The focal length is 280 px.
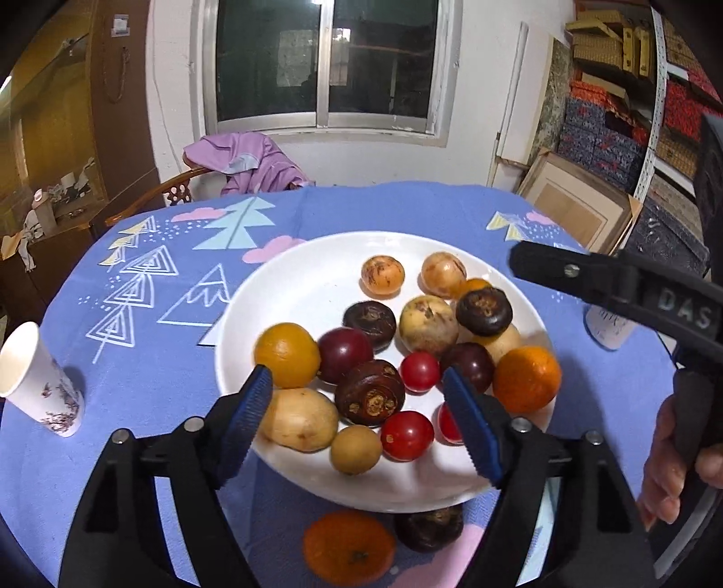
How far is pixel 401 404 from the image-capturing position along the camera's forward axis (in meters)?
0.15

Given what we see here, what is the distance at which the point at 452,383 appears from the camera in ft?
0.34

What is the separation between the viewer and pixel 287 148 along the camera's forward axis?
108.1cm

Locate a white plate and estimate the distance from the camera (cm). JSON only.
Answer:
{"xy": [280, 290], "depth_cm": 23.7}

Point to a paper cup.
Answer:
[39,380]

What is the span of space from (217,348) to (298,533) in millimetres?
128

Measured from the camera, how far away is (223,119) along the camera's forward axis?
102.9cm

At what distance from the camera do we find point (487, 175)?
49.78 inches

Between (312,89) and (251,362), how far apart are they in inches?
51.43

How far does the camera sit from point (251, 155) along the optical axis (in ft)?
2.62

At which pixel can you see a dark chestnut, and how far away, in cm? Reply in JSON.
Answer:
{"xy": [429, 527], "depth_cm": 10.6}

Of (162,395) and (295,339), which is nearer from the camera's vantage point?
(295,339)

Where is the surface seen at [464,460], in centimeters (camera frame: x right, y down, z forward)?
(6.7, 10.2, 14.3)

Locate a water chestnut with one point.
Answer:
(369, 392)

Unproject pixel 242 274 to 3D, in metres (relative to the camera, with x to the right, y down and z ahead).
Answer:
(-0.120, -0.025, 0.275)

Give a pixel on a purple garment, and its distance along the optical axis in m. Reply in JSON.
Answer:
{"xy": [249, 158], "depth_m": 0.799}

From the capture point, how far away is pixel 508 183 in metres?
1.28

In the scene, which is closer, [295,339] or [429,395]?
[295,339]

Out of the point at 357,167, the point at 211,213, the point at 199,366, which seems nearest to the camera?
the point at 199,366

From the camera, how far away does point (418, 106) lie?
1116mm

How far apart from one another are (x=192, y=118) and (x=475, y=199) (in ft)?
3.94

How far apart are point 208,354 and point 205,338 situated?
19mm
